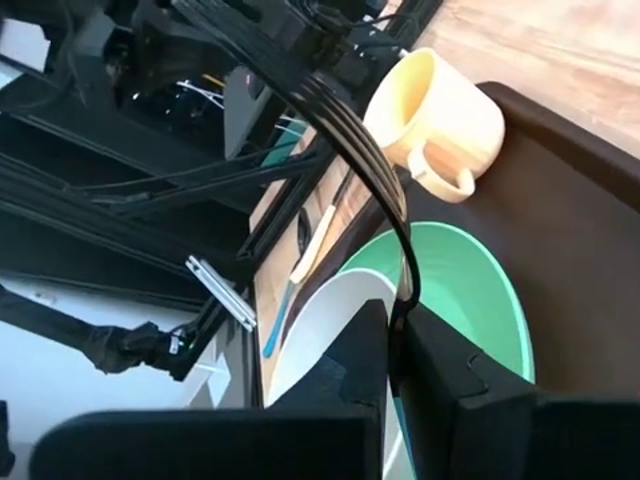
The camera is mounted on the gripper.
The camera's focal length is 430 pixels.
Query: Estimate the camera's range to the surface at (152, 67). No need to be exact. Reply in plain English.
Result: 30 centimetres.
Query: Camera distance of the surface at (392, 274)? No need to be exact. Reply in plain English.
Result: 38 centimetres.
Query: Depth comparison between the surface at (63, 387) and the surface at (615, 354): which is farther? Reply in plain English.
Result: The more distant is the surface at (63, 387).
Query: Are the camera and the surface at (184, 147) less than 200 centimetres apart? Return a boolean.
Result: False
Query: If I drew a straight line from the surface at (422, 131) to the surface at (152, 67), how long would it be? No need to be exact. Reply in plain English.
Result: About 19 centimetres, straight-line.
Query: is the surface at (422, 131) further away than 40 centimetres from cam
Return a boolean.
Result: False
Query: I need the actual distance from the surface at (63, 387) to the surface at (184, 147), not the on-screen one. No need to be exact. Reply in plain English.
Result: Best guess: 190 centimetres.
